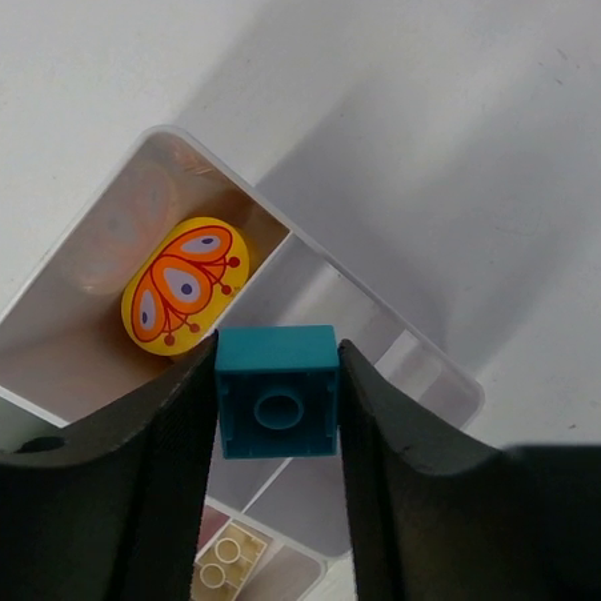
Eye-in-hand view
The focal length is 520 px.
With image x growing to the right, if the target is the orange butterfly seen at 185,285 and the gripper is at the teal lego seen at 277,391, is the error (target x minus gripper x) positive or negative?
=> negative
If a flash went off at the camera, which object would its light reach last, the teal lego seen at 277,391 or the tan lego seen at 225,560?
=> the tan lego
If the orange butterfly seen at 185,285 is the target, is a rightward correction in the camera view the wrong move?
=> yes
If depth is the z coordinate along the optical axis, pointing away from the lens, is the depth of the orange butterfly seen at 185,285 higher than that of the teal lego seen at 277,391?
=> yes
